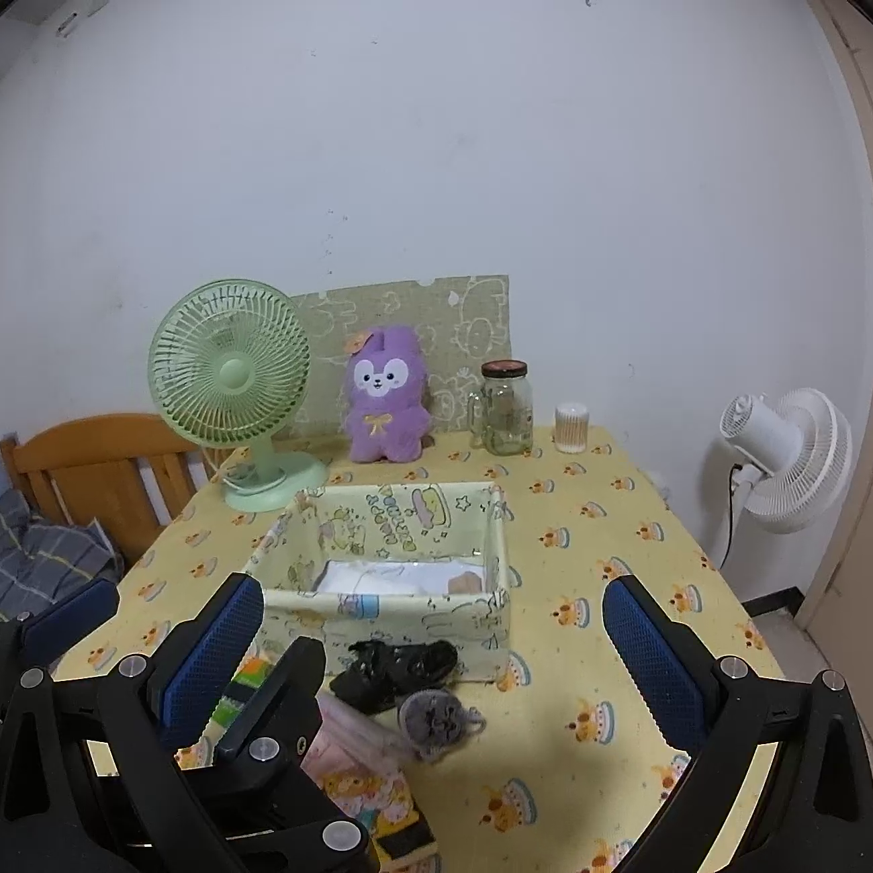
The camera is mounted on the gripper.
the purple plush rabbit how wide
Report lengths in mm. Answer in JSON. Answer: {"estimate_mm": 122}
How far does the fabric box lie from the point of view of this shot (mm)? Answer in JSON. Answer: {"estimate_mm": 398}
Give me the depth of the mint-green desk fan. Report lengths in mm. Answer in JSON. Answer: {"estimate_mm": 426}
